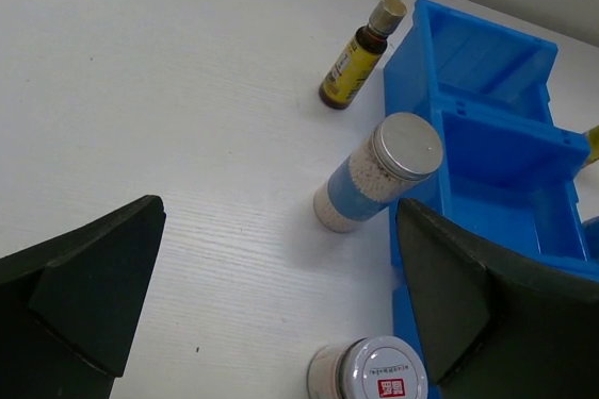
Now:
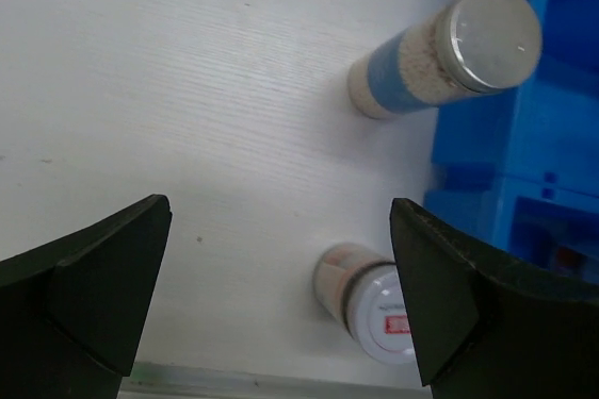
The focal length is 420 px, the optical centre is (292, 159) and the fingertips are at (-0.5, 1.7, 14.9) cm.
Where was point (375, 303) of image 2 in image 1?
[366, 367]
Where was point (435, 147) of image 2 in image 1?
[392, 251]
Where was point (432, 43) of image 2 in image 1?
[371, 152]
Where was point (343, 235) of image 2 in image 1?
[327, 337]
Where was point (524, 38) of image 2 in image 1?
[430, 142]
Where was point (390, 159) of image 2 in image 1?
[357, 265]
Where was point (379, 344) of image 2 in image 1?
out of view
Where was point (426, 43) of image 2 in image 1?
[367, 153]
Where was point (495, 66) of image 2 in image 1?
[415, 159]
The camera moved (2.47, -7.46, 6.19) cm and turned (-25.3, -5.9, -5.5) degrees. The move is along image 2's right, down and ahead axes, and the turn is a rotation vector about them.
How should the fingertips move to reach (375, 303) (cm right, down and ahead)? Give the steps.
In image 1: (366, 367)
Lens distortion: small
With the camera's turn undone = (366, 367) rotated by (25.3, 5.9, 5.5) degrees = (391, 176)
Disparity in y = 176 − 303 = -127 px
Pixels from centre = 176 − 159 = 17 px
Depth = (focal length × move down − pixels from centre × move ahead) / disparity = (420 × (-7.46) − 17 × 6.19) / (-127) = (-3133.2 − 105.23) / (-127) = -3238.43 / (-127) = 25.5 cm
Right of the camera = (x − centre x) × depth / focal length = (375 − 292) × 25.5 / 420 = 5.0 cm
Down from the camera = (y − centre y) × depth / focal length = (303 − 159) × 25.5 / 420 = 8.7 cm
From the fingertips = (right, down, depth) − fingertips = (5.0, 8.7, 25.5) − (-0.5, 1.7, 14.9) = (5.5, 7.0, 10.6) cm
Would the fingertips close on that exact spot? no
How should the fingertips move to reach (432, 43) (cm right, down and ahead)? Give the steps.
In image 1: (371, 152)
Lens distortion: small
With the camera's turn undone = (371, 152) rotated by (25.3, 5.9, 5.5) degrees = (439, -39)
Disparity in y = -39 − 43 = -82 px
Pixels from centre = -39 − 159 = -198 px
Depth = (focal length × move down − pixels from centre × move ahead) / disparity = (420 × (-7.46) − (-198) × 6.19) / (-82) = (-3133.2 − (-1225.62)) / (-82) = -1907.58 / (-82) = 23.3 cm
Right of the camera = (x − centre x) × depth / focal length = (432 − 292) × 23.3 / 420 = 7.8 cm
Down from the camera = (y − centre y) × depth / focal length = (43 − 159) × 23.3 / 420 = -6.4 cm
From the fingertips = (right, down, depth) − fingertips = (7.8, -6.4, 23.3) − (-0.5, 1.7, 14.9) = (8.3, -8.1, 8.4) cm
Would the fingertips close on that exact spot? no
